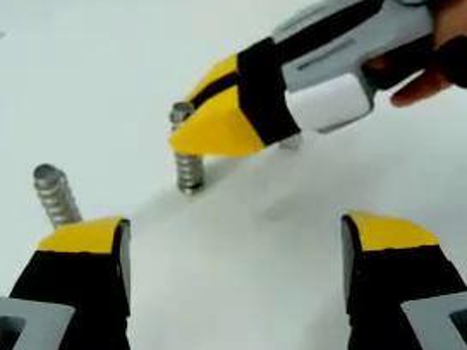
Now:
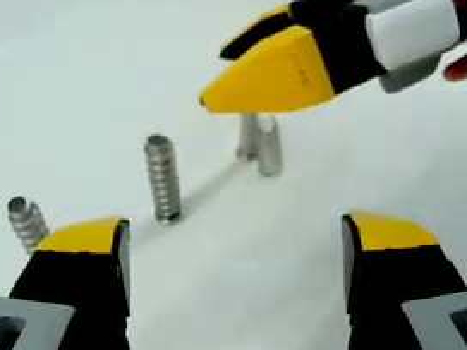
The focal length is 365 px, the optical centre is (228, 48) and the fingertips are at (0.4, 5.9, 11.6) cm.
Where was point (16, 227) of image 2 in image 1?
[41, 194]
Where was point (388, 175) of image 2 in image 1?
[392, 161]
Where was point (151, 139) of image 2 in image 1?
[177, 106]
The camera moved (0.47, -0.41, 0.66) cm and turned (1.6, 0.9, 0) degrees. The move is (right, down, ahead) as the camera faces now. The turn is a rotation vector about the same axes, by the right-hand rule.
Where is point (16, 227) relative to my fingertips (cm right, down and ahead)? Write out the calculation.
Same point in image 1: (41, 194)
Lens distortion: too large to triangulate
Depth ≈ 12.4 cm
Right of the camera ≈ -9.2 cm
Down from the camera ≈ 7.7 cm
Offset = (right, down, depth) - fingertips = (-9.2, 7.7, 12.4) - (0.4, 5.9, 11.6) = (-9.6, 1.8, 0.8) cm
Is that point where the fingertips would close? no
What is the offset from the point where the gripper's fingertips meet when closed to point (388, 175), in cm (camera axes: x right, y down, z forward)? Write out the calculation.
Same point in image 1: (392, 161)
Lens distortion: too large to triangulate
Depth ≈ 22.4 cm
Right of the camera ≈ 11.1 cm
Down from the camera ≈ 8.8 cm
Offset = (right, down, depth) - fingertips = (11.1, 8.8, 22.4) - (0.4, 5.9, 11.6) = (10.7, 2.9, 10.8) cm
Is that point where the fingertips would close? no
